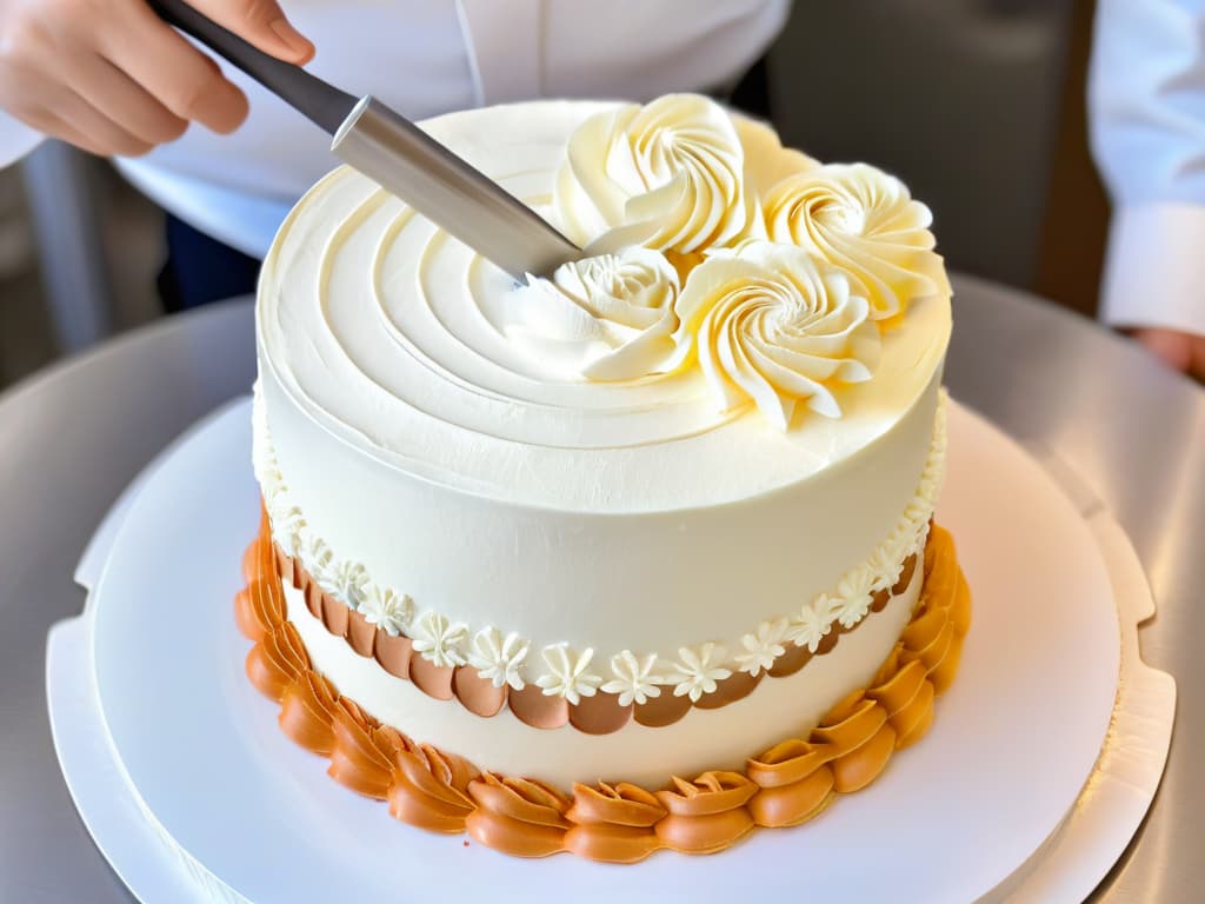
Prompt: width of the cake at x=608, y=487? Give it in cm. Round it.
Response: Approximately 24 centimeters

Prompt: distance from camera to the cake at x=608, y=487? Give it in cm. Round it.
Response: Approximately 63 centimeters

